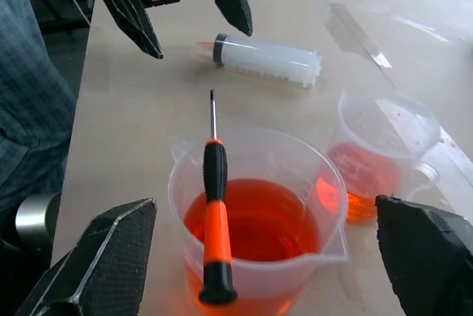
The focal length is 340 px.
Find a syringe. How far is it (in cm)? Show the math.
Location: (268, 56)
Edge pixels: (256, 74), (263, 42)
Apparent size = sqrt((263 - 256)^2 + (74 - 42)^2) = 33 px
Actual size: about 3.7 cm
Distance = focal length * actual size / apparent size = 340 * 3.7 / 33 = 38.1 cm
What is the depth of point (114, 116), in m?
0.364
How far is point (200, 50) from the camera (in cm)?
45.1
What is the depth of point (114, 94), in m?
0.390
